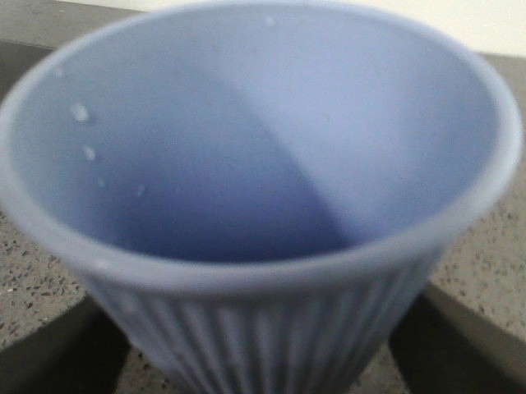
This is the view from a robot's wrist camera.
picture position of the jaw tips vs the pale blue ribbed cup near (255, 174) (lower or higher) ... lower
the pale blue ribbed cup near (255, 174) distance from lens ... 0.123 m
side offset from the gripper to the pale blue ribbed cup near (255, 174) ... left: 0.004 m
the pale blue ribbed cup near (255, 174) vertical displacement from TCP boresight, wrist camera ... up: 0.032 m
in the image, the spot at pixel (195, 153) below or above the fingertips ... above
